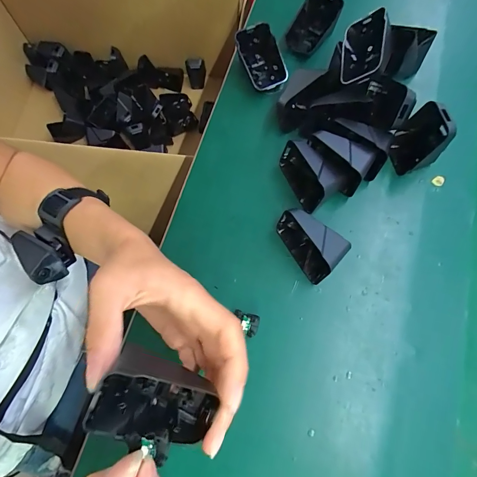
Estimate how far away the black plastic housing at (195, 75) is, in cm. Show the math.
Opposite edges: (194, 58), (198, 89)
Actual size ≈ 7.2 cm
Size in pixels = √((198 - 194)² + (89 - 58)²) = 31 px
Focal length ≈ 320 px
Depth = focal length × actual size / size in pixels = 320 × 7.2 / 31 = 74.3 cm
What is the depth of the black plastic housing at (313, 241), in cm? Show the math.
Opposite edges: (278, 220), (335, 267)
Actual size ≈ 6.9 cm
Size in pixels = √((335 - 278)² + (267 - 220)²) = 74 px
Depth = focal length × actual size / size in pixels = 320 × 6.9 / 74 = 29.8 cm
